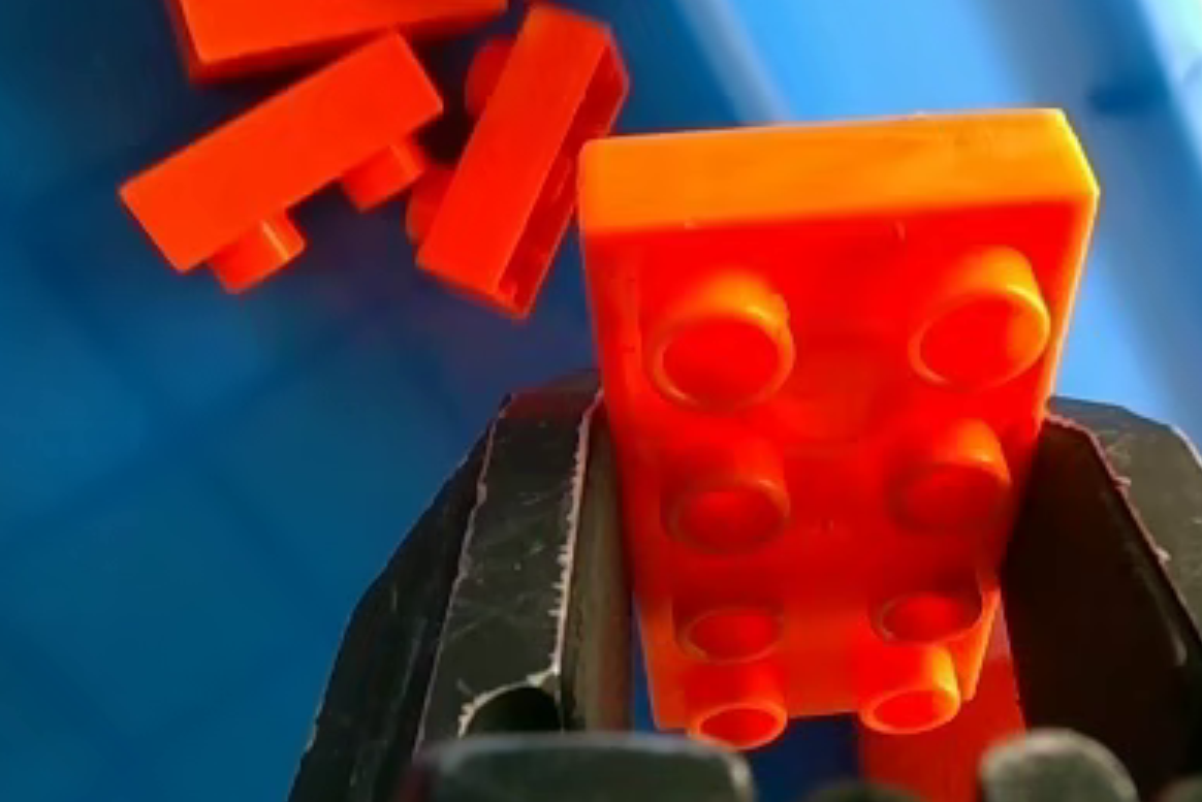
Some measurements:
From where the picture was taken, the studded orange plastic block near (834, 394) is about 3.3in away.
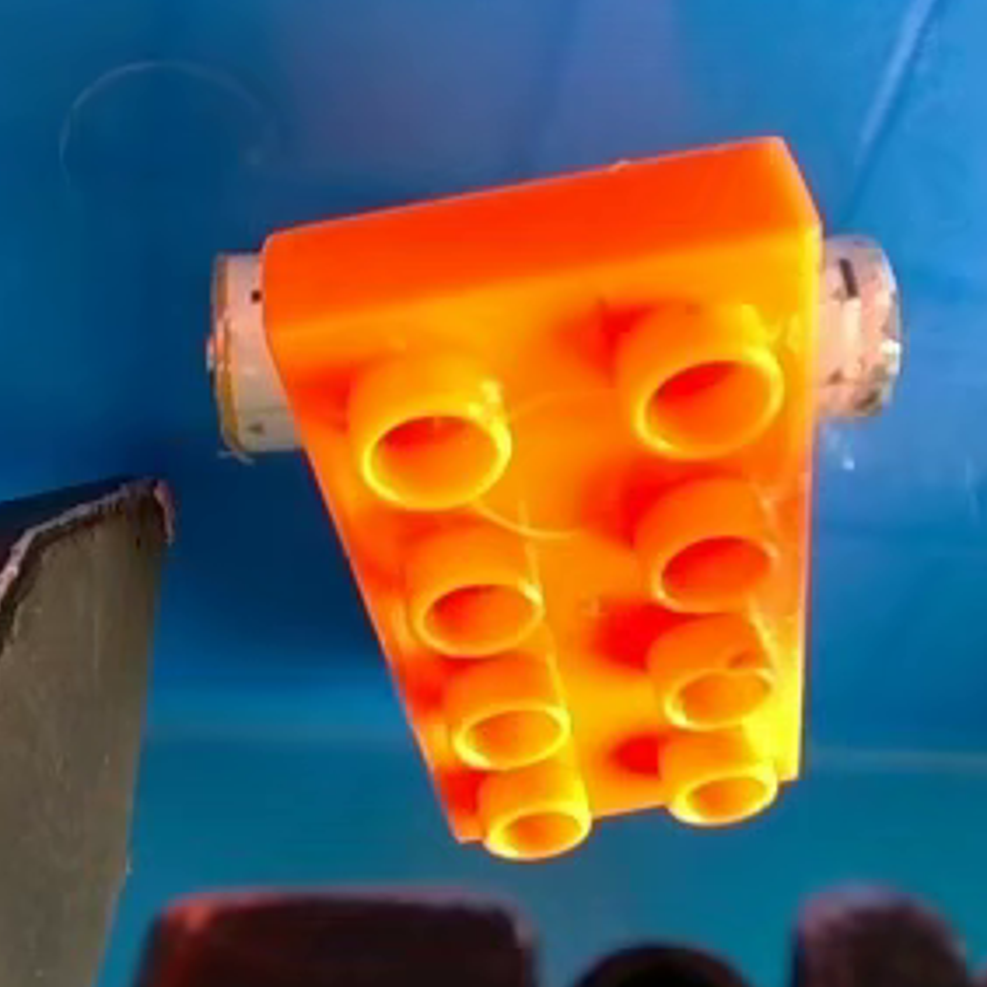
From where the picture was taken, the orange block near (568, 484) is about 3.6in away.
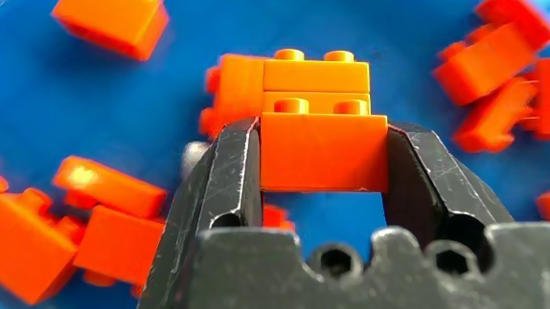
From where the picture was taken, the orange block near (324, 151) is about 3.7in away.
